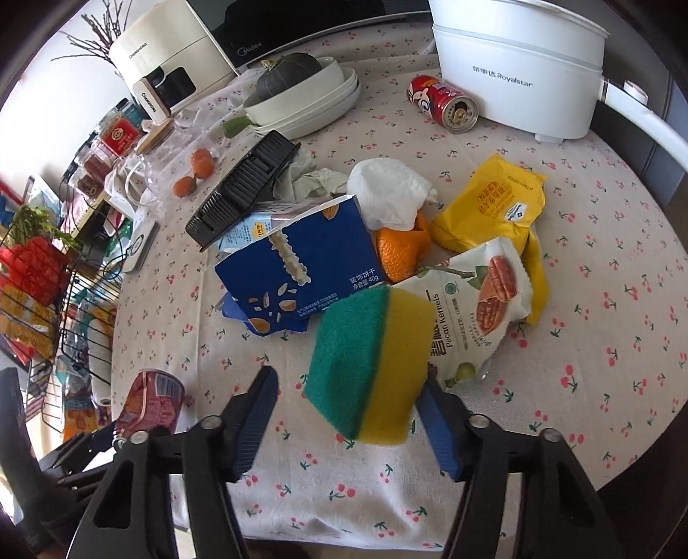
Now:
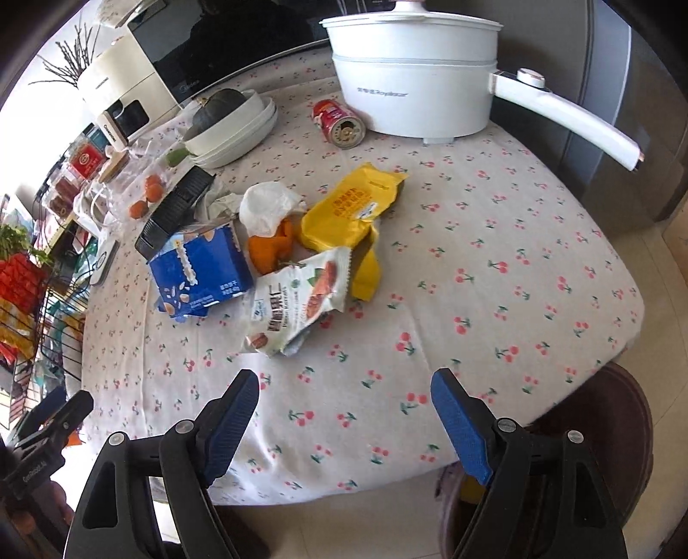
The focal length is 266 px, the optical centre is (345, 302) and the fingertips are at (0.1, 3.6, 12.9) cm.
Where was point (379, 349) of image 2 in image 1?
[545, 384]
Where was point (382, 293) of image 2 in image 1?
[544, 316]
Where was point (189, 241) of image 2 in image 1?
[292, 224]
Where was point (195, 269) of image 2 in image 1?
[306, 263]
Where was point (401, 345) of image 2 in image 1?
[565, 380]
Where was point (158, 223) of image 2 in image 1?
[226, 198]
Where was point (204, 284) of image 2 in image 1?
[320, 282]
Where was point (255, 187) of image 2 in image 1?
[368, 162]
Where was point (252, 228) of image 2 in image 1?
[377, 215]
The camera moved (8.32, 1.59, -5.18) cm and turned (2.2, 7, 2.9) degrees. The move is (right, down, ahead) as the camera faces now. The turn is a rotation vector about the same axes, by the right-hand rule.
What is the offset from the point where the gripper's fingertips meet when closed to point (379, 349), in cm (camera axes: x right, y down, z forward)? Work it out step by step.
Match in image 1: (545, 384)
Lens distortion: too large to triangulate
Depth by eye: about 18.4 cm
Right of the camera = (x - centre x) * depth / focal length = (379 - 345) * 18.4 / 266 = 2.4 cm
Down from the camera = (y - centre y) * depth / focal length = (349 - 302) * 18.4 / 266 = 3.3 cm
From the fingertips = (right, down, depth) - fingertips = (2.4, 3.3, 18.4) - (0.1, 3.6, 12.9) = (2.3, -0.3, 5.5) cm
Is that point where the fingertips would close? no
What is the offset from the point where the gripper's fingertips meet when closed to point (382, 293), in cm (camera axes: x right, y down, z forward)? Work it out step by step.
Match in image 1: (544, 316)
Lens distortion: too large to triangulate
Depth by eye: about 20.4 cm
Right of the camera = (x - centre x) * depth / focal length = (382 - 345) * 20.4 / 266 = 2.8 cm
Down from the camera = (y - centre y) * depth / focal length = (293 - 302) * 20.4 / 266 = -0.7 cm
From the fingertips = (right, down, depth) - fingertips = (2.8, -0.7, 20.4) - (0.1, 3.6, 12.9) = (2.7, -4.3, 7.5) cm
Is that point where the fingertips would close? no
